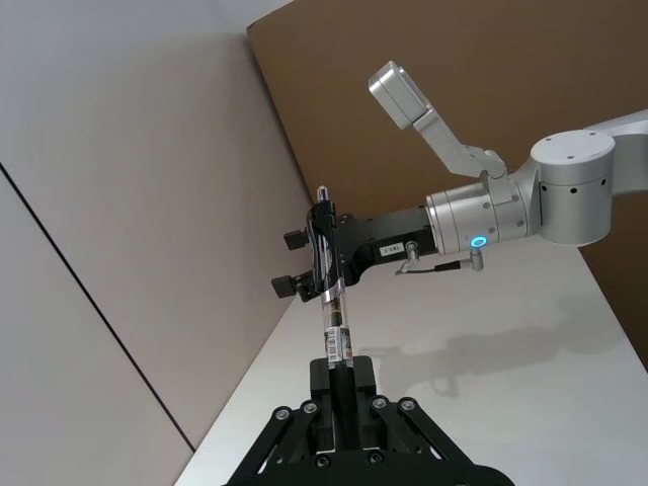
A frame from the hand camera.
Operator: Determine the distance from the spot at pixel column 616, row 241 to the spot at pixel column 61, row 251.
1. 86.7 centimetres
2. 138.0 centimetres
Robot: 1.
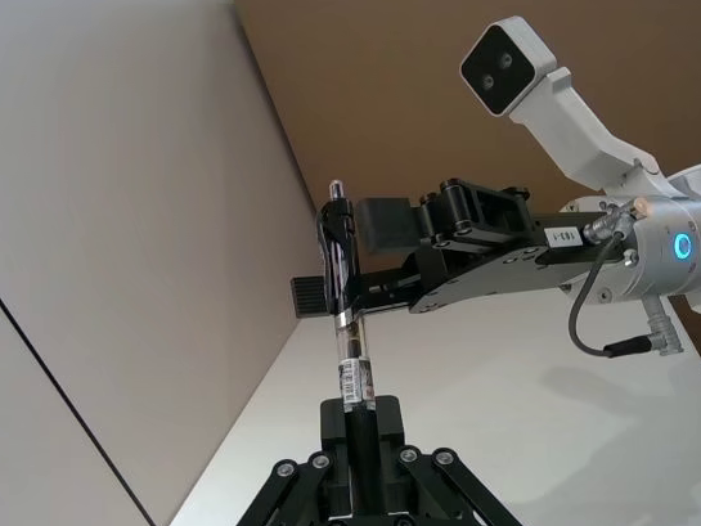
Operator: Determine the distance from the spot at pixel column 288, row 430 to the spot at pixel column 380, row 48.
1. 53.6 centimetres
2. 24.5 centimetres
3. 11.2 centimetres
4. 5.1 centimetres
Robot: 1.
